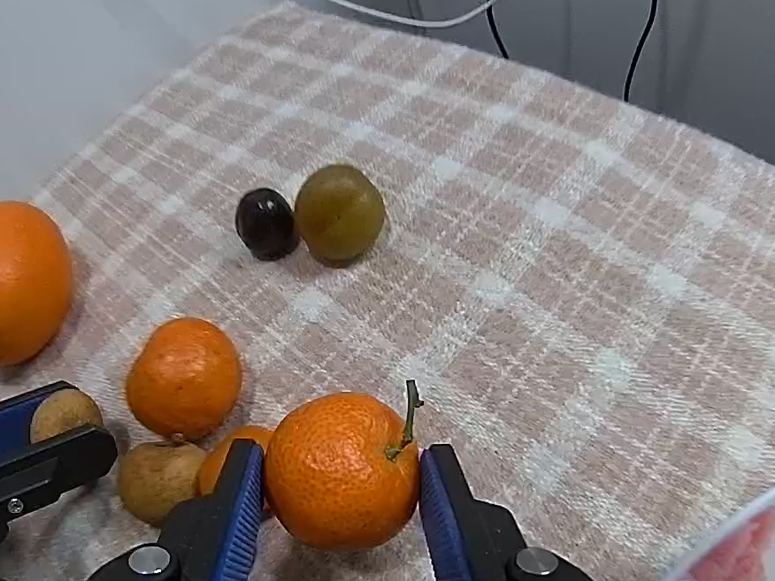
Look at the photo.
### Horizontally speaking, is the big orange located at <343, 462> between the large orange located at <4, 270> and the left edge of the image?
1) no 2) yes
1

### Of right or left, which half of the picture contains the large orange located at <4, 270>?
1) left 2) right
1

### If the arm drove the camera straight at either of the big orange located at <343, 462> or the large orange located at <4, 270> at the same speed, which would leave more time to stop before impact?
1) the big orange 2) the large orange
2

